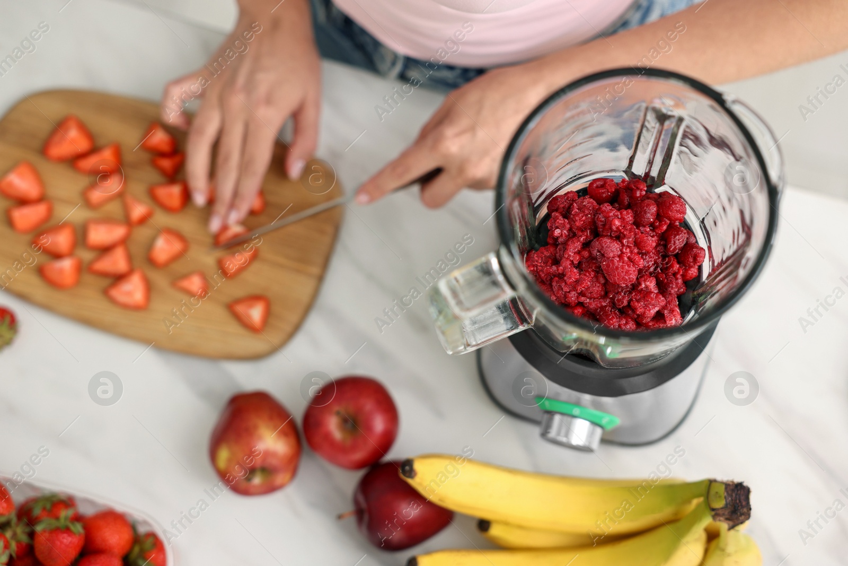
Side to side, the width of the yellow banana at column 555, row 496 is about 3.2 centimetres.
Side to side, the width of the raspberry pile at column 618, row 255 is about 8.1 centimetres.
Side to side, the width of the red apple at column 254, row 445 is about 6.8 centimetres.
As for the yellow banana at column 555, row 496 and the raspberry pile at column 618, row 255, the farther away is the yellow banana.
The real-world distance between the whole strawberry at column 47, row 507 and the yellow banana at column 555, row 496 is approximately 32.4 centimetres.
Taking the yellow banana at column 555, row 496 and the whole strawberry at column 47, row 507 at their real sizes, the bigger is the yellow banana.
